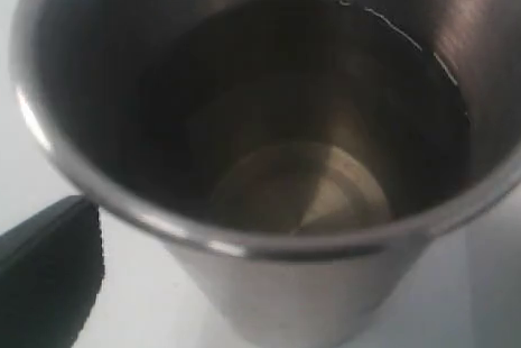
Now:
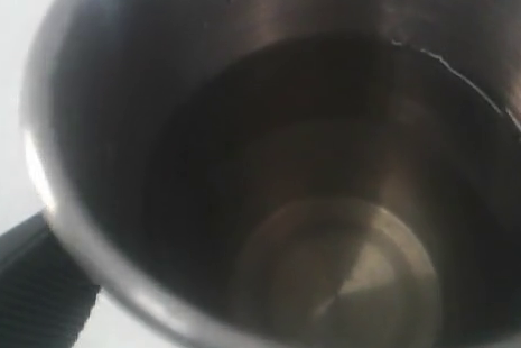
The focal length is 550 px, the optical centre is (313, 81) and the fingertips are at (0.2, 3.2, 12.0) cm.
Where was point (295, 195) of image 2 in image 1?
[261, 144]
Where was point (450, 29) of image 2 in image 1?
out of view
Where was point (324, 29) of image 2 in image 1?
out of view
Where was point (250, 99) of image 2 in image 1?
[213, 58]
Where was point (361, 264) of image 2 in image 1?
[320, 198]
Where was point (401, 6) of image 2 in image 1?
out of view
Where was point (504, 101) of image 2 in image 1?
[435, 50]
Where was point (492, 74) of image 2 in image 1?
[424, 27]
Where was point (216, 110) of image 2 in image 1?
[183, 69]
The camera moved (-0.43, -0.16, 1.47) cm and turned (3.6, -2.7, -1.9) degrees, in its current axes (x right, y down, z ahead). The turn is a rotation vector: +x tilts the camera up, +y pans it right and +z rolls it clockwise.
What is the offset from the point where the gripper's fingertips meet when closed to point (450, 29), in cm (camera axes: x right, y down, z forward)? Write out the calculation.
Same point in image 1: out of view, so can't triangulate
Depth by eye: about 11.4 cm
Right of the camera = (x - centre x) * depth / focal length = (450 - 313) * 11.4 / 550 = 2.8 cm
Down from the camera = (y - centre y) * depth / focal length = (29 - 81) * 11.4 / 550 = -1.1 cm
Offset = (right, down, depth) - fingertips = (2.8, -1.1, 11.4) - (0.2, 3.2, 12.0) = (2.6, -4.3, -0.6) cm
Between the fingers? no
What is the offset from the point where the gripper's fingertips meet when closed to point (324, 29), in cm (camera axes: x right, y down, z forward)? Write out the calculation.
Same point in image 1: out of view, so can't triangulate
Depth by eye: about 12.1 cm
Right of the camera = (x - centre x) * depth / focal length = (324 - 313) * 12.1 / 550 = 0.2 cm
Down from the camera = (y - centre y) * depth / focal length = (29 - 81) * 12.1 / 550 = -1.1 cm
Offset = (right, down, depth) - fingertips = (0.2, -1.1, 12.1) - (0.2, 3.2, 12.0) = (0.0, -4.3, 0.1) cm
Between the fingers? no
